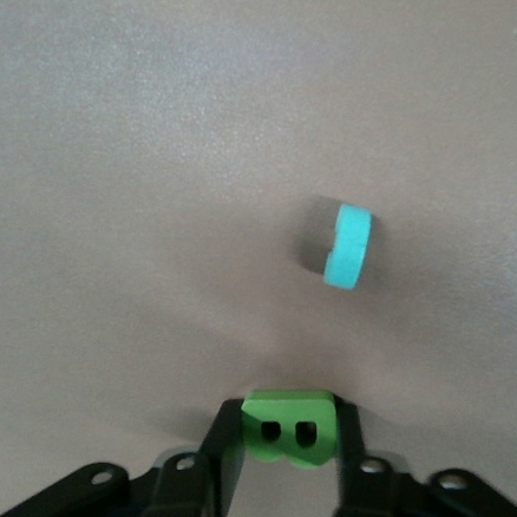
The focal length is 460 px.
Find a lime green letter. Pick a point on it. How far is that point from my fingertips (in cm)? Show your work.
Where the fingertips would meet: at (288, 442), depth ≈ 16.4 cm
Lime green letter: at (287, 427), depth ≈ 14.4 cm
Forward = object depth - fingertip depth = 14.4 - 16.4 = -2.0 cm
Right of the fingertips ≈ 0.1 cm
Down from the fingertips ≈ -1.2 cm
Straight-line distance = sqrt(forward^2 + right^2 + down^2) = sqrt((-2.0)^2 + 0.1^2 + (-1.2)^2) = 2.3 cm
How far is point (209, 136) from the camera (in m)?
0.141
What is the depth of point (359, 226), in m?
0.128
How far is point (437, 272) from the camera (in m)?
0.148
